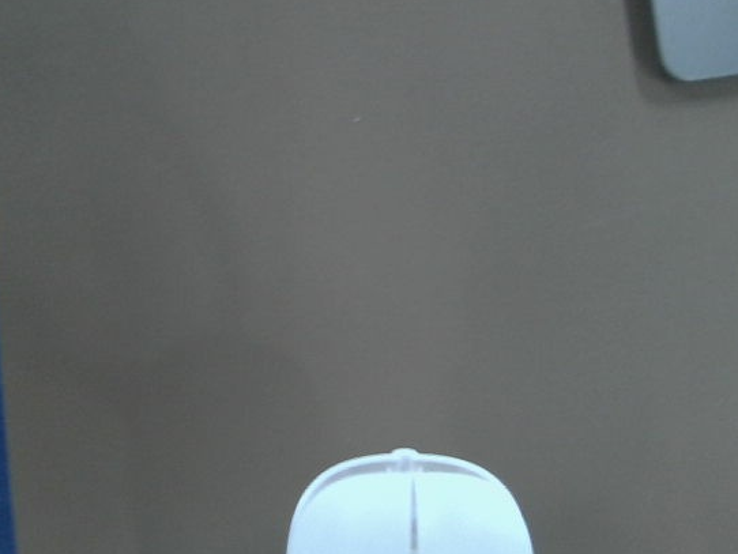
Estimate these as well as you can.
**Give me the depth of point <209, 413>. I need it in millimeters.**
214 millimeters

**Report the depth value at point <21, 70>. I need it in millimeters.**
205 millimeters

**Range to point <157, 349>? I need it in millimeters.**
212 millimeters

**Depth reading at point <635, 105>? I need it in millimeters.**
227 millimeters

**How far is point <183, 501> from where the picture was taken? I need it in millimeters.**
213 millimeters

**Looking at this photo, what's the depth of point <421, 257>? I need it in millimeters.**
221 millimeters

**In the actual world, point <157, 349> is how far from point <635, 105>? I need it in millimeters.**
188 millimeters

**Find the distance between point <640, 336> and the camera. I need it in millimeters.**
230 millimeters

